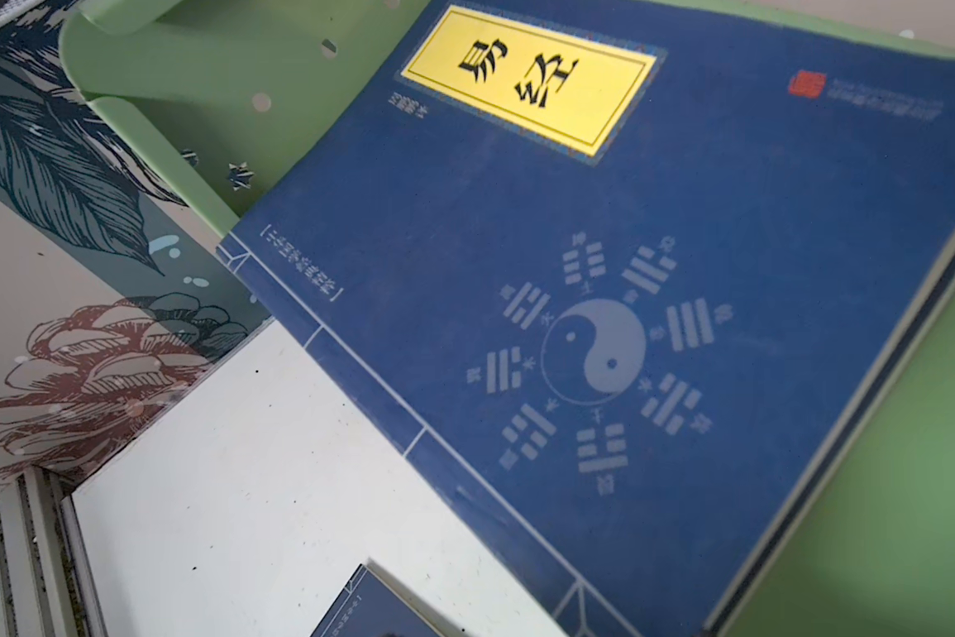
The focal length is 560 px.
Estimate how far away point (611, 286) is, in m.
0.128
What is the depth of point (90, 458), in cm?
62.2
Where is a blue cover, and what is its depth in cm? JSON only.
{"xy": [367, 614], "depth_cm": 40.2}
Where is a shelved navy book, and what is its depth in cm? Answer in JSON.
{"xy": [615, 246], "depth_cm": 13.2}
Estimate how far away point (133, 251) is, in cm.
55.0
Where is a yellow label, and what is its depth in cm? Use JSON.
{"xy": [560, 83], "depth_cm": 16.2}
